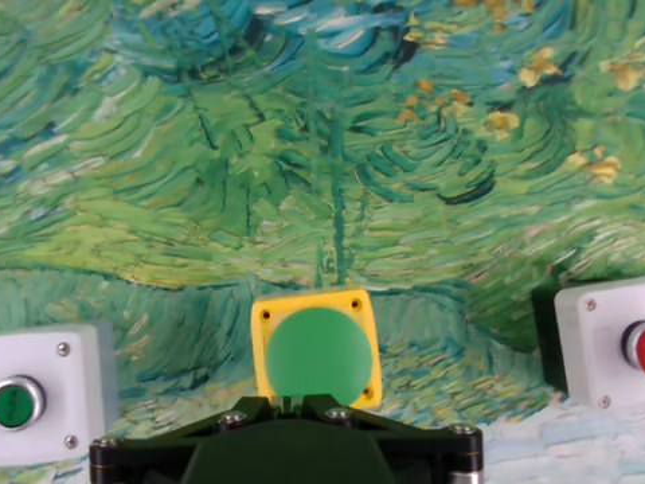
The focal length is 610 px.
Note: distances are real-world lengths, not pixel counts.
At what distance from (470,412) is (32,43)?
1.307ft

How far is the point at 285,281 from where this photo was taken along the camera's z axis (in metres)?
0.424

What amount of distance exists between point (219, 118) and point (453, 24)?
0.581 ft

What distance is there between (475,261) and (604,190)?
4.10 inches

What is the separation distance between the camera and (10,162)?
1.350 ft

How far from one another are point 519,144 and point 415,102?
0.258ft

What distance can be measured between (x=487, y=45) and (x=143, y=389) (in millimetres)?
341

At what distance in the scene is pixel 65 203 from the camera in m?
0.413

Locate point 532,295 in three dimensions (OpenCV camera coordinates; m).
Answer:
(0.147, 0.037, 0.435)

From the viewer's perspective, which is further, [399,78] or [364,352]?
[399,78]

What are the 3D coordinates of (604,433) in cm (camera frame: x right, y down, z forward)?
(19.8, 13.5, 43.9)

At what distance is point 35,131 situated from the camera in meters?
0.413

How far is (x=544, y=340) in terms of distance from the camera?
42.4 centimetres

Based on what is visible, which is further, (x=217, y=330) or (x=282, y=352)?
(x=217, y=330)

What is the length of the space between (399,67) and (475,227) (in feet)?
0.408

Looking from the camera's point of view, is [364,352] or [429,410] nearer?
[364,352]

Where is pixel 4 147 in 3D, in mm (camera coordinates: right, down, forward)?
(-219, -65, 411)

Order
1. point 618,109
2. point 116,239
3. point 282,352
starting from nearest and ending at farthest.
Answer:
point 282,352 → point 116,239 → point 618,109

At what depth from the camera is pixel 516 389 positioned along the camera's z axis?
1.428 ft

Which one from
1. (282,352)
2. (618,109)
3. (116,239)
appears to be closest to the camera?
(282,352)

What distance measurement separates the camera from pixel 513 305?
436 millimetres

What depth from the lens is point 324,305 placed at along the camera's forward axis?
359 mm

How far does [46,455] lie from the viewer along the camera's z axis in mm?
339
